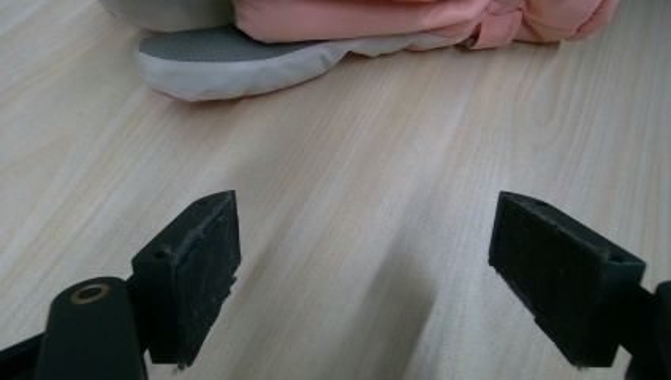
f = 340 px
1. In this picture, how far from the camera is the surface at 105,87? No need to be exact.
Estimated at 5 in.
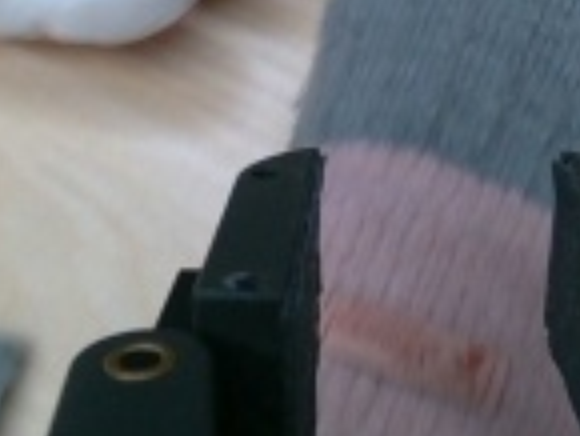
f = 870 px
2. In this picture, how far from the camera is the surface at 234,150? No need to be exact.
Estimated at 7 in.
